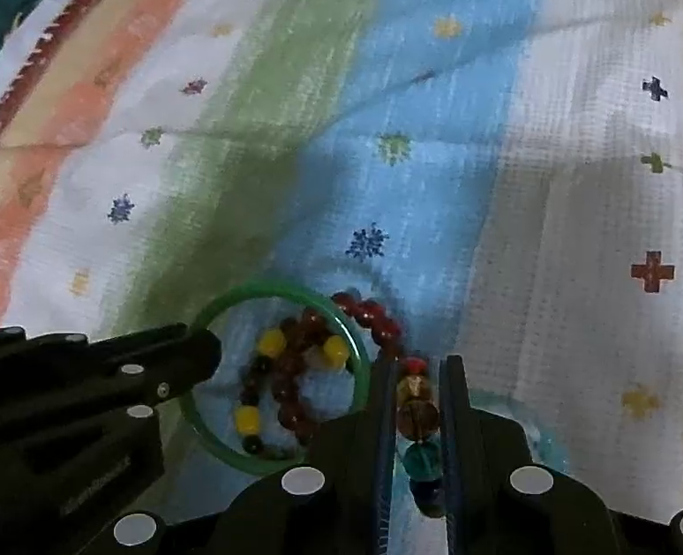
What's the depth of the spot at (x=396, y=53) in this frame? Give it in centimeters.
33.6 centimeters or so.

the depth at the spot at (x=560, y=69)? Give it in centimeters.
I'd say 28.1 centimeters.

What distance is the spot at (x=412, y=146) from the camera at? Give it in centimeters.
I'd say 29.3 centimeters.

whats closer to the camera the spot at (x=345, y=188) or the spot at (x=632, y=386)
Should be the spot at (x=632, y=386).

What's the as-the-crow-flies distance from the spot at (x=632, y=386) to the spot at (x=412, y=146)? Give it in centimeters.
17.2 centimeters or so.

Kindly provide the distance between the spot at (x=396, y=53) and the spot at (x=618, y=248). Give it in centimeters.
Estimated: 19.8 centimeters.

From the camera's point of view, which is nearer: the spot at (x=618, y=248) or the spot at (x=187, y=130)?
Closer: the spot at (x=618, y=248)

